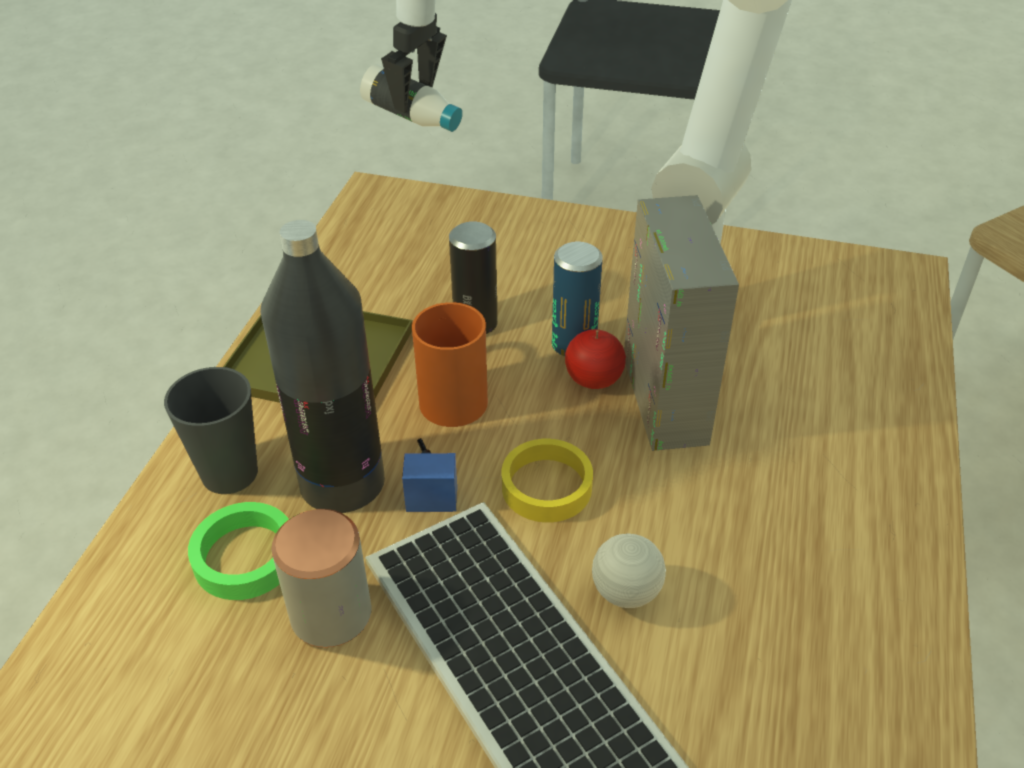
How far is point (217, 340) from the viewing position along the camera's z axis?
234.1cm

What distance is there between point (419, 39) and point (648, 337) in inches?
17.23

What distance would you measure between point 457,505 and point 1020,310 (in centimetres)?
185.8

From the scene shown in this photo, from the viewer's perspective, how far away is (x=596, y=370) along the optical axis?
112.7cm

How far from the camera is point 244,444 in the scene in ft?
3.35

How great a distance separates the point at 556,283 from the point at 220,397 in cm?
37.8

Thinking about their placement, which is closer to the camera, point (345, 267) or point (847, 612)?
point (847, 612)

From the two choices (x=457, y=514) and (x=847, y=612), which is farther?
(x=457, y=514)

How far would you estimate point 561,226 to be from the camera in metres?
1.40

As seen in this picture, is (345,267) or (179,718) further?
(345,267)

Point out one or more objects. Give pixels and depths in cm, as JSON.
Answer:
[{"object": "can", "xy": [475, 269], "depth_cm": 116.1}]

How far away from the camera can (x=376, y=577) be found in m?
0.97

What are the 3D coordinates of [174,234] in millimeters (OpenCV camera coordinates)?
(-861, -381, 2644)

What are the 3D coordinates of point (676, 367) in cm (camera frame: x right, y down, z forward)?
(16.1, -1.6, 101.8)

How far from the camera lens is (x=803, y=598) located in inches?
37.84

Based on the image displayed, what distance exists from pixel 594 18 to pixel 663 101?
2.281 feet

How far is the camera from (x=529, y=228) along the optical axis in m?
1.40

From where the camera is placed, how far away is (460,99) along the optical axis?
124.20 inches
